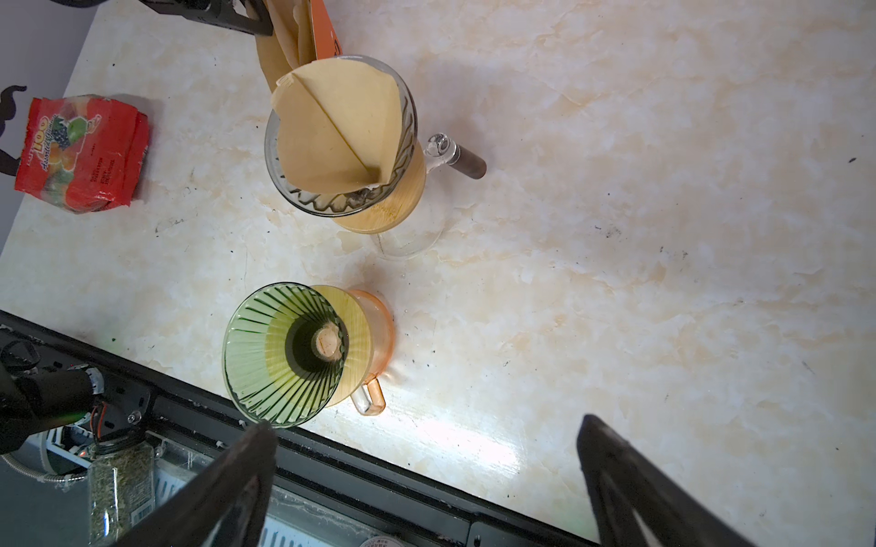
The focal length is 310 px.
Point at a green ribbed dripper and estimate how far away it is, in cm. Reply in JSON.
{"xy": [280, 350], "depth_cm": 27.0}
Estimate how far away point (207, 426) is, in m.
0.381
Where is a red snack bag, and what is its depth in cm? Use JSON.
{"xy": [80, 151], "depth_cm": 41.2}
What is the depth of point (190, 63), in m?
0.470
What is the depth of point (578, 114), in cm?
36.8
